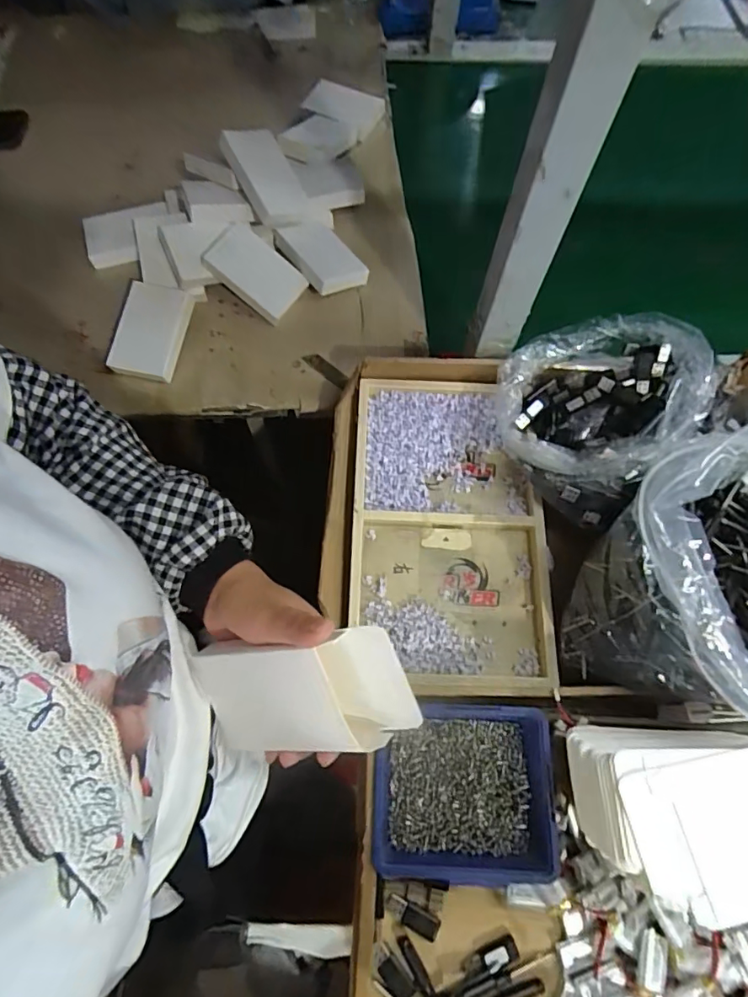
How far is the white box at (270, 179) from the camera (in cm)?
65.9
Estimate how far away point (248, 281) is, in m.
0.63
